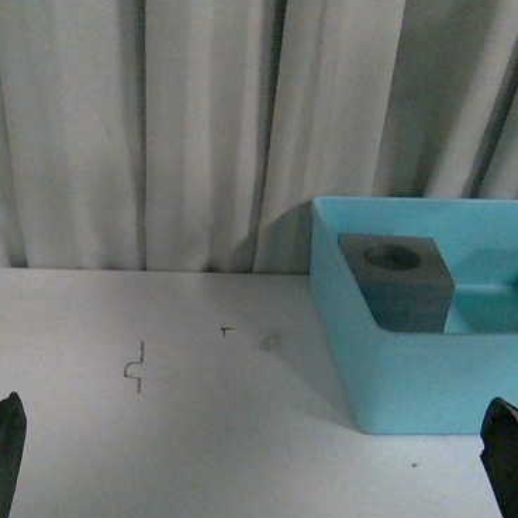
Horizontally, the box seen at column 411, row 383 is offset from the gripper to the right.
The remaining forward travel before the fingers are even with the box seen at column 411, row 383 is 23.1 cm.
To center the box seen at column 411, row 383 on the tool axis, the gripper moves 14.8 cm to the right and 18.9 cm down.
